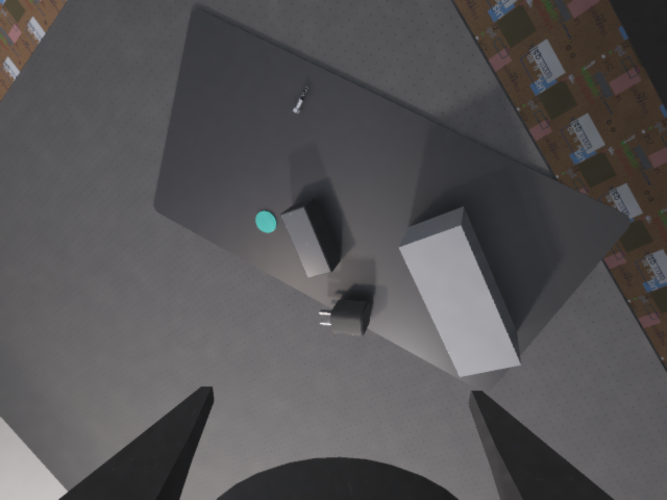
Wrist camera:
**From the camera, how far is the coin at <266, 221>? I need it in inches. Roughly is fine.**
about 18 in

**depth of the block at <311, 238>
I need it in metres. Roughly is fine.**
about 0.41 m

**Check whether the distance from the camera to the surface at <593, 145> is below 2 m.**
yep

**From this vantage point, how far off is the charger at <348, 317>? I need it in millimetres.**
about 431 mm

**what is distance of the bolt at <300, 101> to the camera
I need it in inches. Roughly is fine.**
about 15 in

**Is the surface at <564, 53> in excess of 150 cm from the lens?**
nope

